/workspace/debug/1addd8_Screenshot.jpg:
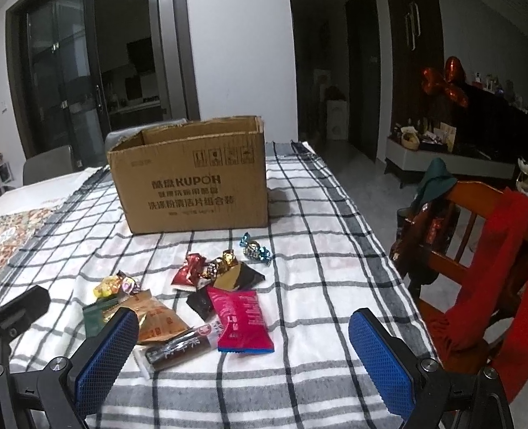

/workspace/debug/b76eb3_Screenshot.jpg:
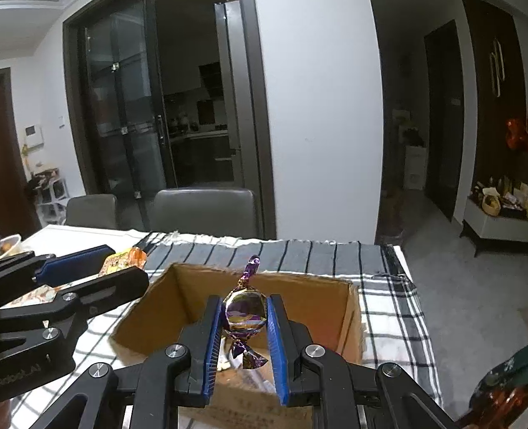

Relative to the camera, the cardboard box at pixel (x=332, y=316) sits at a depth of 28.8 cm.
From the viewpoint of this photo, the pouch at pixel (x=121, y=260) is 13.9 cm away.
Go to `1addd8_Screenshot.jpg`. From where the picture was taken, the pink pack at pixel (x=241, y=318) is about 22.1 cm away.
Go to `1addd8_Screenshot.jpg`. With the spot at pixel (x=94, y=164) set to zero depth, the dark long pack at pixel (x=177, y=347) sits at -144.0 cm.
